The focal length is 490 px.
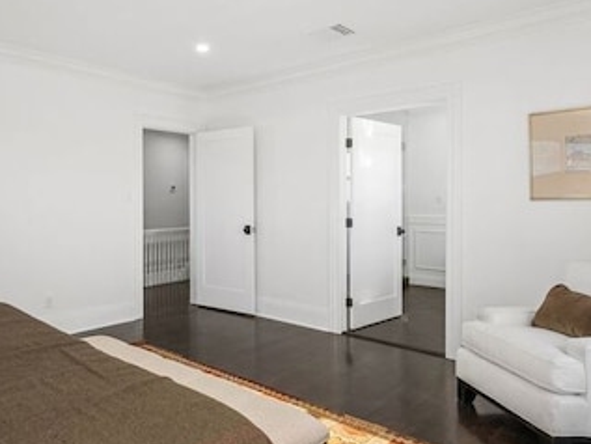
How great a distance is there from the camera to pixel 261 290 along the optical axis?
536cm

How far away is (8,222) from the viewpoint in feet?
12.6

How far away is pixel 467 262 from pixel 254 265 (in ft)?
7.04

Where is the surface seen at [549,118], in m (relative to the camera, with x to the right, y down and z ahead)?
(1.70, -0.73, 3.76)

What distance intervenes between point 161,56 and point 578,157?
3.27 m

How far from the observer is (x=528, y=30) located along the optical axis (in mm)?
3800

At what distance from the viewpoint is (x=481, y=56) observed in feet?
13.1

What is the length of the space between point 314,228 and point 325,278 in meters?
0.50

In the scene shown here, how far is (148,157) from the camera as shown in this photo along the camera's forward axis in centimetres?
754

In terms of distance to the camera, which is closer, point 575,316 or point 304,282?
point 575,316

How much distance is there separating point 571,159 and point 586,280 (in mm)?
860

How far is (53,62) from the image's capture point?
13.2 ft

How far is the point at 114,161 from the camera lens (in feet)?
15.3

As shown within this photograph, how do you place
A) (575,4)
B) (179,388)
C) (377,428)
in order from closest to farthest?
(179,388) → (377,428) → (575,4)

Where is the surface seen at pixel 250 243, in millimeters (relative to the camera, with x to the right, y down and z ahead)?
(-528, 221, 5336)

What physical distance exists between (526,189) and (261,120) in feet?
8.49

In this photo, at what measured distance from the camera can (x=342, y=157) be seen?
15.6ft

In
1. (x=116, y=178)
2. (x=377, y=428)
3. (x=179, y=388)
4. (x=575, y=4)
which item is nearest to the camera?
(x=179, y=388)

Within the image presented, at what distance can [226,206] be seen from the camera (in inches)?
216

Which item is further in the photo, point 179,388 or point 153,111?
point 153,111

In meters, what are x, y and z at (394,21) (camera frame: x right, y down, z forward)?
(0.68, -1.48, 3.71)

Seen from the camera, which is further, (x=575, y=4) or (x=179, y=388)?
(x=575, y=4)

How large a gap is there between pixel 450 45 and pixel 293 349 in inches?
108
